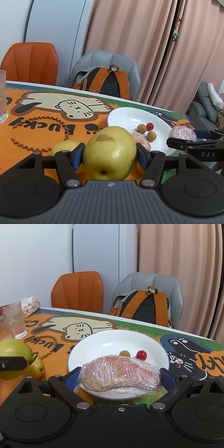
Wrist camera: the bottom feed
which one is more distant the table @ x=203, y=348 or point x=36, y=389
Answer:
the table @ x=203, y=348
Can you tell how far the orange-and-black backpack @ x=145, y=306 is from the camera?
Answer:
27.2 inches
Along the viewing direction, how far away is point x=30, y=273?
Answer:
30.2 inches
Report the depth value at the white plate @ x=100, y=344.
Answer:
12.8 inches
